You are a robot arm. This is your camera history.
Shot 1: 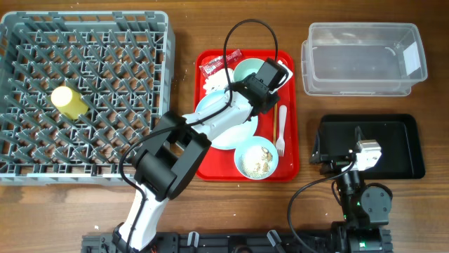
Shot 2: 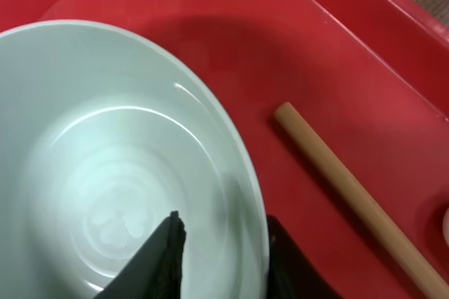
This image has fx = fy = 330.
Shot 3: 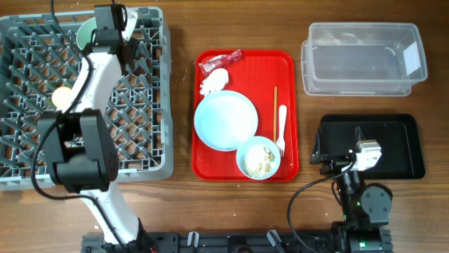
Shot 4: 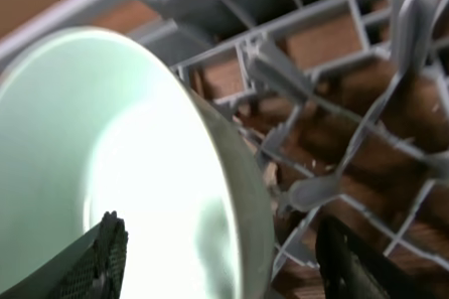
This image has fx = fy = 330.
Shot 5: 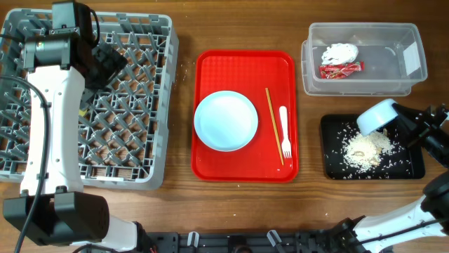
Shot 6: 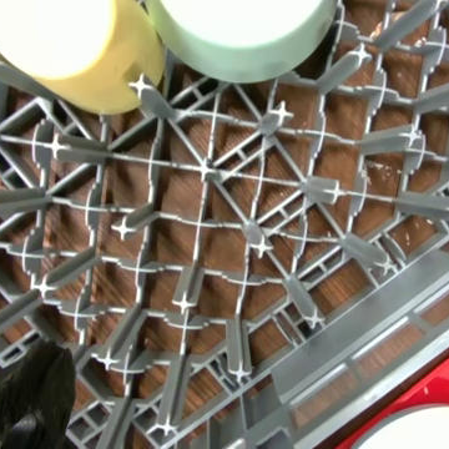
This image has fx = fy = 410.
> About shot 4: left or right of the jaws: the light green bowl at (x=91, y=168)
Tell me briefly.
left
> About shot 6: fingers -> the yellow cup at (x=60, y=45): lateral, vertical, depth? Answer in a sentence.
The fingertips need to go 9.3 centimeters to the left, 6.6 centimeters up and 12.3 centimeters forward.
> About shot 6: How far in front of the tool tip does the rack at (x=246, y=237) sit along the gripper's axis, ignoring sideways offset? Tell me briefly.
Around 17.6 centimeters to go.
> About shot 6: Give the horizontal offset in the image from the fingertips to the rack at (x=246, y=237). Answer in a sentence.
I'd say 1.8 centimeters to the left.
